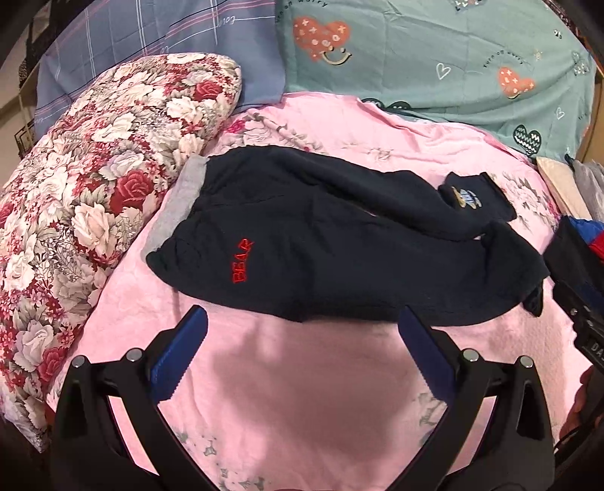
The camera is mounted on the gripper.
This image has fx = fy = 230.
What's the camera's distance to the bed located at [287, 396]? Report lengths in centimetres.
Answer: 16.7 cm from the camera.
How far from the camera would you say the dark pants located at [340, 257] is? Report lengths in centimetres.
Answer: It's roughly 25.5 cm from the lens.
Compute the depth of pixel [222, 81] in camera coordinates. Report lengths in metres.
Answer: The depth is 0.413 m.
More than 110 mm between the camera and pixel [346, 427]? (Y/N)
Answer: Y.
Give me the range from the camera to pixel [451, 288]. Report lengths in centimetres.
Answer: Depth: 22.9 cm.
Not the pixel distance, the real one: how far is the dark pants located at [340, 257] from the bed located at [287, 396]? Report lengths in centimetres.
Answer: About 15.6 cm, straight-line.
